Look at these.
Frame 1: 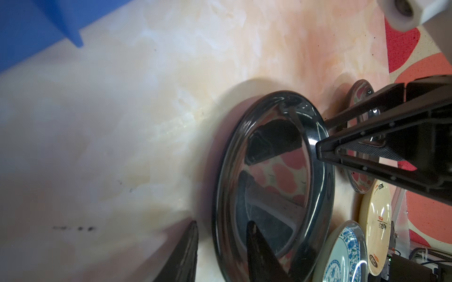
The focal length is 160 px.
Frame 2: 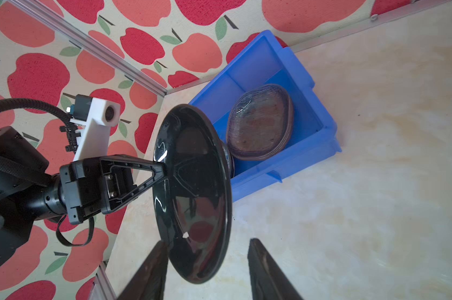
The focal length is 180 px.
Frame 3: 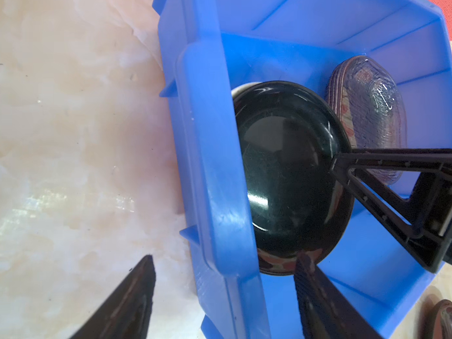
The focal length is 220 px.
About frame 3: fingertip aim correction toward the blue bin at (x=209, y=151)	left 1 cm, up 4 cm
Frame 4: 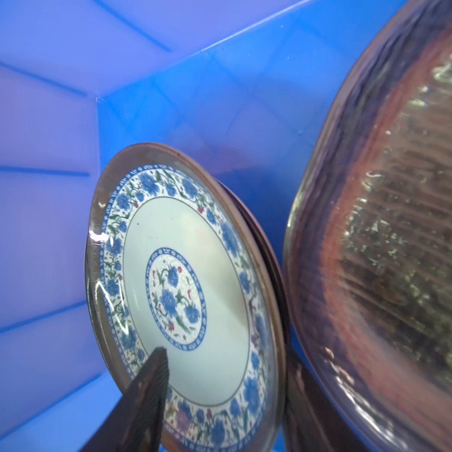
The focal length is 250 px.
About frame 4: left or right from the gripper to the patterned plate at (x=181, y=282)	left
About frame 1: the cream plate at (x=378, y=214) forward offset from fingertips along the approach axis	15 cm
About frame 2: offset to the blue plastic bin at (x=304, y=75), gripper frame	right 14 cm, up 6 cm, forward 21 cm
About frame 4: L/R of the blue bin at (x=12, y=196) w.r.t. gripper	left
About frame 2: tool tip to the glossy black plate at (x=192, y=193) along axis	8 cm
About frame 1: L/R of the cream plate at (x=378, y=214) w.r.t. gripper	right
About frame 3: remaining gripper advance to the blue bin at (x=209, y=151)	2 cm
